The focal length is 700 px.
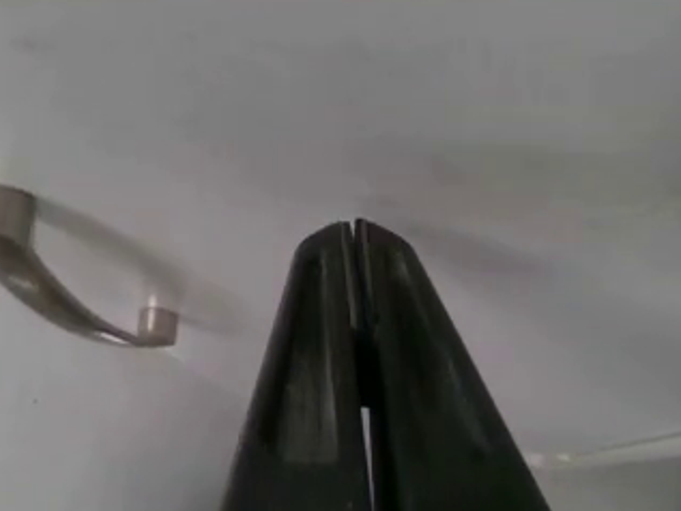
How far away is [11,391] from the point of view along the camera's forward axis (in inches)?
38.41

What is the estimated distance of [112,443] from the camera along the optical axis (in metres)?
0.938

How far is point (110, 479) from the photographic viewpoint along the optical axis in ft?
3.035

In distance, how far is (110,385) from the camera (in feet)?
3.162

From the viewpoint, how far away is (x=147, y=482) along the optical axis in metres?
0.919

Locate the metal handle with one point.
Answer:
(29, 282)

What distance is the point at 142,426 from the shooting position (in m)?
0.942

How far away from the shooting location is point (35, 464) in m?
0.942
